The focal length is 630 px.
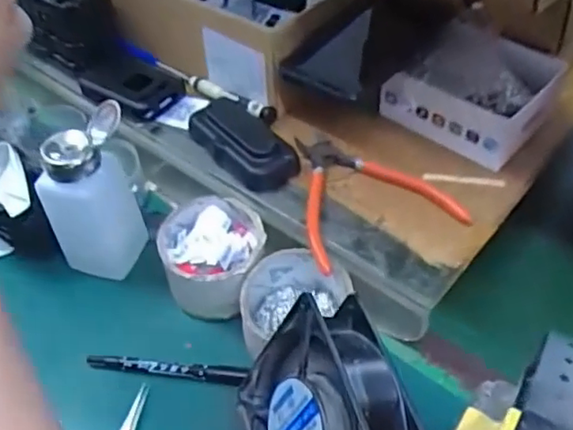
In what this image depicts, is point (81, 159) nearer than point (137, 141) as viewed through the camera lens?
Yes

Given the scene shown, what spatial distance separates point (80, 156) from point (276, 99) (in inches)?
7.14

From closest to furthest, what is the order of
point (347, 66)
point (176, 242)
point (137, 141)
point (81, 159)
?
1. point (81, 159)
2. point (176, 242)
3. point (137, 141)
4. point (347, 66)

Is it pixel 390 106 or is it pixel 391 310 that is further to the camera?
pixel 390 106

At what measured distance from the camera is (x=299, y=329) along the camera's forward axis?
0.380 meters

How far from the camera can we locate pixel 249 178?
1.691ft

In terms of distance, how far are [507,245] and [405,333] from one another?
0.131 metres

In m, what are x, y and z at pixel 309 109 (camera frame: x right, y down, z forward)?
(0.020, -0.092, 0.552)

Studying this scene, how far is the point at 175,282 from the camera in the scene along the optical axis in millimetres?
473

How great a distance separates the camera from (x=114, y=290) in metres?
0.523

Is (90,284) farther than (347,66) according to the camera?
No

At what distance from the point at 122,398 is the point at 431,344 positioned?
0.235 metres

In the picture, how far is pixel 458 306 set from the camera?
1.676ft

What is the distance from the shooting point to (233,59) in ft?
1.840

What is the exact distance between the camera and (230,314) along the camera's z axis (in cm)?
48.9

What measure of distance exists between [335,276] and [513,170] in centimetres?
17.6

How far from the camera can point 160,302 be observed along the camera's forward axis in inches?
20.51

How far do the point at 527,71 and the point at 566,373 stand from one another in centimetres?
29.3

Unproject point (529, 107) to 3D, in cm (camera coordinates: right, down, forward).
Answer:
(19.4, -8.6, 50.2)

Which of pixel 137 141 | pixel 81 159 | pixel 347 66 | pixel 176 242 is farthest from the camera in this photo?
pixel 347 66

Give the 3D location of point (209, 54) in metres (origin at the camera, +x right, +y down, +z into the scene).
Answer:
(-0.071, -0.147, 0.581)

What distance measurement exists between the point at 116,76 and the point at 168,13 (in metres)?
0.076

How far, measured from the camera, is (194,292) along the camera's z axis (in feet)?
1.548
